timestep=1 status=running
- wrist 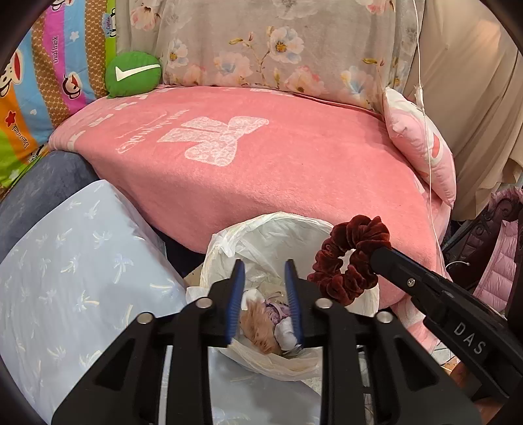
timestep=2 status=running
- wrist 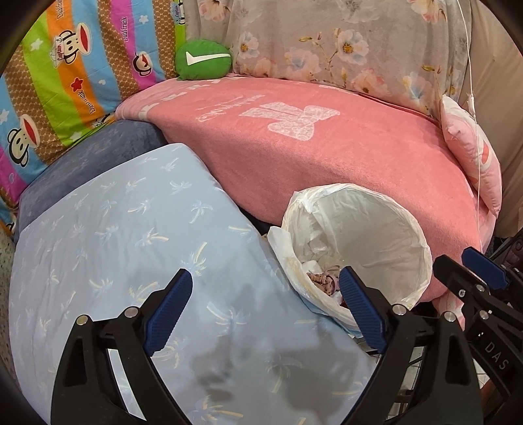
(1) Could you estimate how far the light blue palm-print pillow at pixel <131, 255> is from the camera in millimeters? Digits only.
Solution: 253
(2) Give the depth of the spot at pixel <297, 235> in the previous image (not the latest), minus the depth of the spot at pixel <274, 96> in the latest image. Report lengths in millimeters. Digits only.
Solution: -282
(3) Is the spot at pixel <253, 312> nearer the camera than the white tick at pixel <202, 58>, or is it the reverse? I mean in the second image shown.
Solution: spot at pixel <253, 312>
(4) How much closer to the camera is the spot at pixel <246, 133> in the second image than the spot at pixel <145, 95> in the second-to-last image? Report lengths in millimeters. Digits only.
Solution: 279
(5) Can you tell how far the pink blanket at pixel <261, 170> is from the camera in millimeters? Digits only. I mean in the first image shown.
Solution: 374
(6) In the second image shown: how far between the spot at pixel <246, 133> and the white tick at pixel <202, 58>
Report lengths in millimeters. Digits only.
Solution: 923
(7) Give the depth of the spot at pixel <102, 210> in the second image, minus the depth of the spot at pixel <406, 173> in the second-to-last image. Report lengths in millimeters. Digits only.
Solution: -132
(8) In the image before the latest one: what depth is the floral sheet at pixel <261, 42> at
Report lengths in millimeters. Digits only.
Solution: 630
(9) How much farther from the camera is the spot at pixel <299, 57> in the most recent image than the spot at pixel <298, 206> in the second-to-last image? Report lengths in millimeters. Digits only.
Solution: 444
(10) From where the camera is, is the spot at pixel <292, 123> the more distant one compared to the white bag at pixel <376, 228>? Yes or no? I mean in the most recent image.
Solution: Yes.
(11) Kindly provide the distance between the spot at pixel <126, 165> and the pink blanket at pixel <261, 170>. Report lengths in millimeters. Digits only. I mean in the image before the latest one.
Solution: 329
